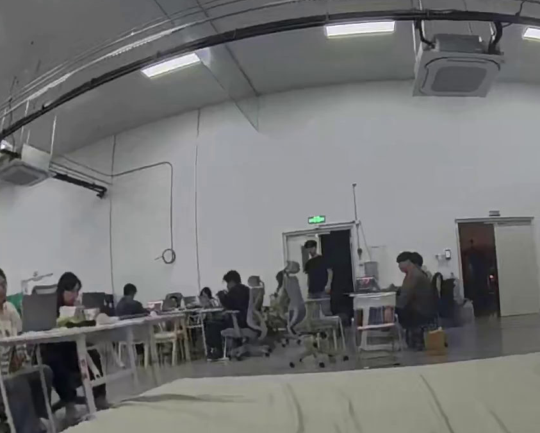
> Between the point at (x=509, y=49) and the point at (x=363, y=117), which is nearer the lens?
the point at (x=509, y=49)
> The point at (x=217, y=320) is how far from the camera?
roughly 5.06 m
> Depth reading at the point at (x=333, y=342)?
roughly 4.13 m
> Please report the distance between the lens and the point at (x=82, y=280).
roughly 8.91 m
